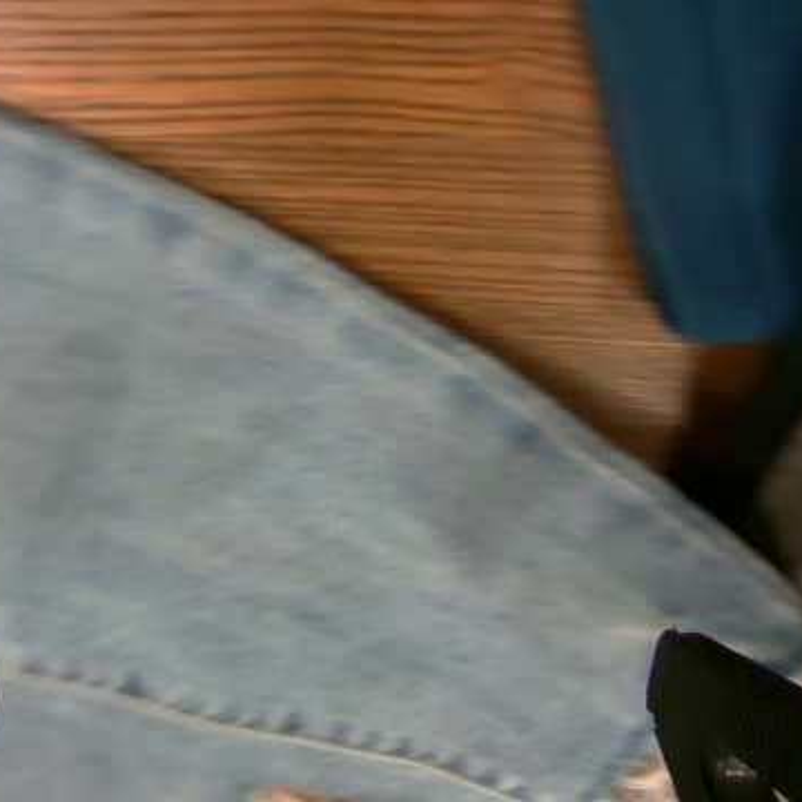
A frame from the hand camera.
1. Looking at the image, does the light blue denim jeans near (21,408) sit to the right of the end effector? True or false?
false
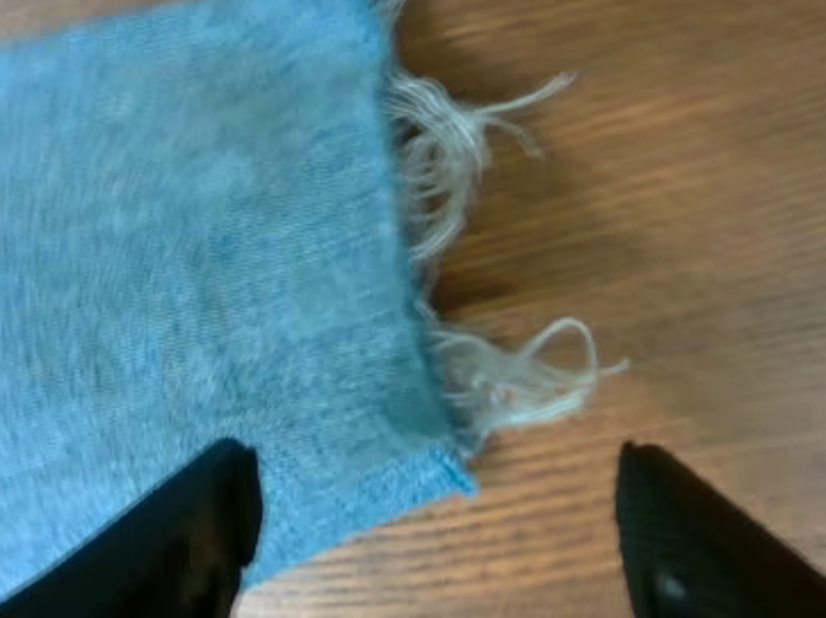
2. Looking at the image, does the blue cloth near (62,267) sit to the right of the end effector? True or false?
false
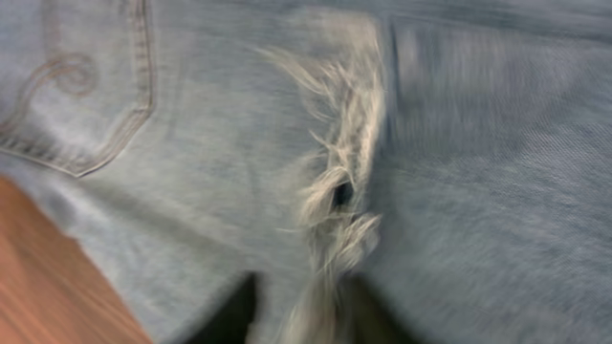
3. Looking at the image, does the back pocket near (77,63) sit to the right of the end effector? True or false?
false
